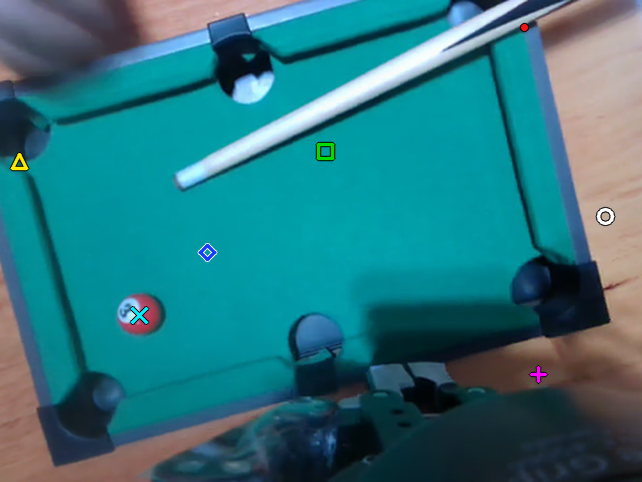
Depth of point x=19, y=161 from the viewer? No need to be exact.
38 centimetres from the camera.
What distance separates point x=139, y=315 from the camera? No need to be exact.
Maybe 37 centimetres.
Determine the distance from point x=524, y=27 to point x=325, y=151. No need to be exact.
Close to 14 centimetres.
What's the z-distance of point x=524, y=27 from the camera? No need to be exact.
The depth is 37 centimetres.
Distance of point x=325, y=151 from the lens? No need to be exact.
Around 38 centimetres.
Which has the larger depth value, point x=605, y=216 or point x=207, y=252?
Point x=605, y=216, by depth.
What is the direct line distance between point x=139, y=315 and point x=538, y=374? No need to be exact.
It comes to 27 centimetres.
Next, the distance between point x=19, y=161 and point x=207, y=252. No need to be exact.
13 centimetres
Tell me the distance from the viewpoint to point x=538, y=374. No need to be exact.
Point x=538, y=374 sits about 43 centimetres away.
